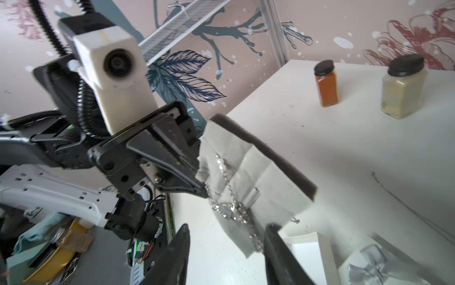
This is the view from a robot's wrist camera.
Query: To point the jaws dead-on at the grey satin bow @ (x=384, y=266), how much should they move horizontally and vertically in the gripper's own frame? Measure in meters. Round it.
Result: 0.20 m right, 0.13 m down
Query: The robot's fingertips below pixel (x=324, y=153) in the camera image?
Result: yes
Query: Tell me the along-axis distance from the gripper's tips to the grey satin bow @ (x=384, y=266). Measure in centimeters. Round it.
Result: 5 cm
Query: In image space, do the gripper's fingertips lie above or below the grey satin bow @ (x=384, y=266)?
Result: above
